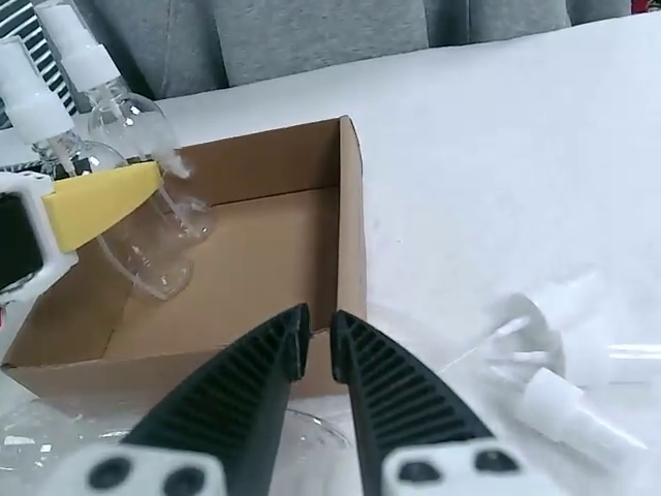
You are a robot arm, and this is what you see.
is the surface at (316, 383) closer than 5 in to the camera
no

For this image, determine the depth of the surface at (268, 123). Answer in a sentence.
It's about 16.0 in away.

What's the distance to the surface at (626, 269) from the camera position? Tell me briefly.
Somewhere near 9.4 in.

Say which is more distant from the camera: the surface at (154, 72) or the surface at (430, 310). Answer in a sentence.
It's the surface at (154, 72).

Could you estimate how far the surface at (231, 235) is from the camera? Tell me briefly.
Around 12.2 in.

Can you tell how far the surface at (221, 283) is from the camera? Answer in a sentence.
It's roughly 11.1 in from the lens.

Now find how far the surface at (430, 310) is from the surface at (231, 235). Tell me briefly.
Around 5.6 in.

